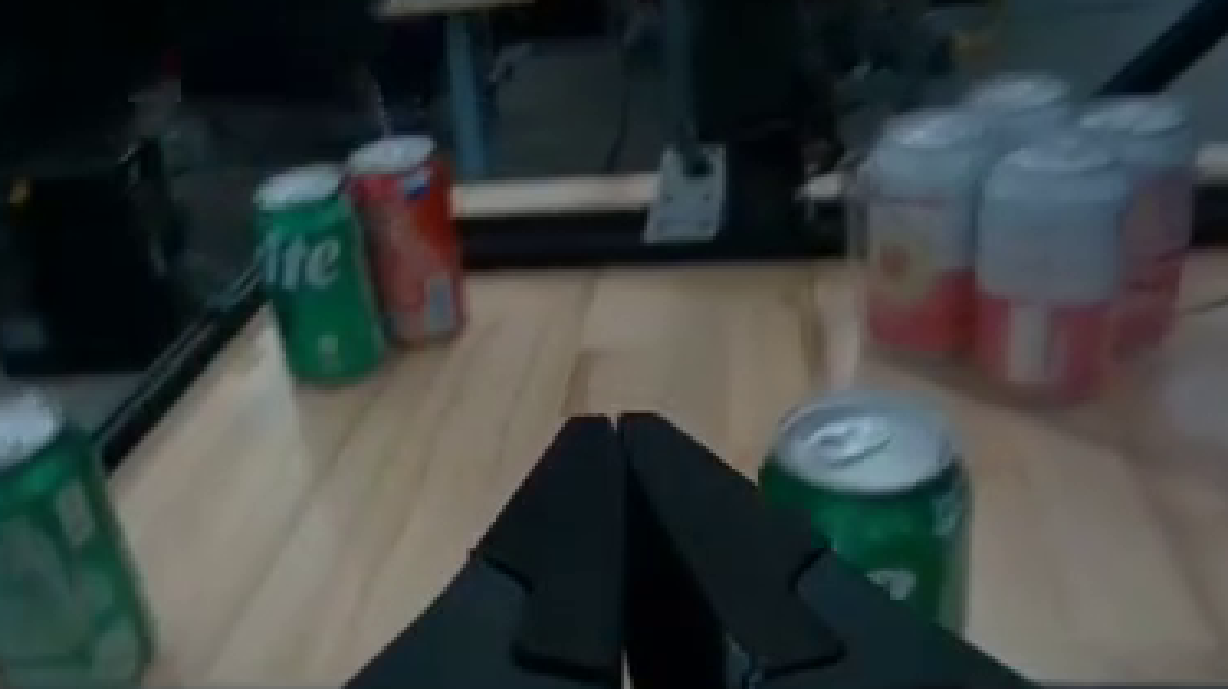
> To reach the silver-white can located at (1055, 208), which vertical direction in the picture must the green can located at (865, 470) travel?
up
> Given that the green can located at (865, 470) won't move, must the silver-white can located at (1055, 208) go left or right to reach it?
left
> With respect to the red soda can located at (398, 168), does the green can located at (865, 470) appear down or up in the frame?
down
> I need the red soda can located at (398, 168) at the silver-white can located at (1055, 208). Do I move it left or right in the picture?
right
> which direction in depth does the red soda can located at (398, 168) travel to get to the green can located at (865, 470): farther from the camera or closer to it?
closer
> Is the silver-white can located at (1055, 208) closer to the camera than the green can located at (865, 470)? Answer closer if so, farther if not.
farther
